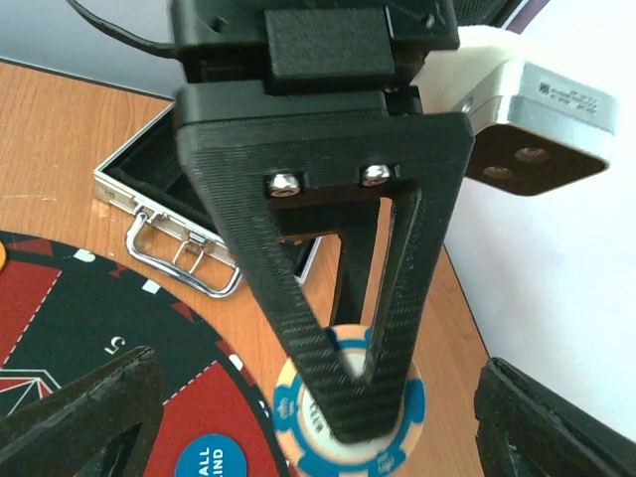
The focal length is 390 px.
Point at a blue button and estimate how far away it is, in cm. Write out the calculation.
Position in the image: (213, 456)
Endpoints: (181, 455), (243, 455)
Apparent size = 243 − 181 = 62 px
Real size ≈ 4.3 cm
Distance = focal length × real size ÷ apparent size = 390 × 4.3 ÷ 62 = 27.0 cm
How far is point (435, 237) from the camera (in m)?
0.093
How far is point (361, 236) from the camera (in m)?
0.141
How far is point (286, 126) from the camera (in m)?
0.084
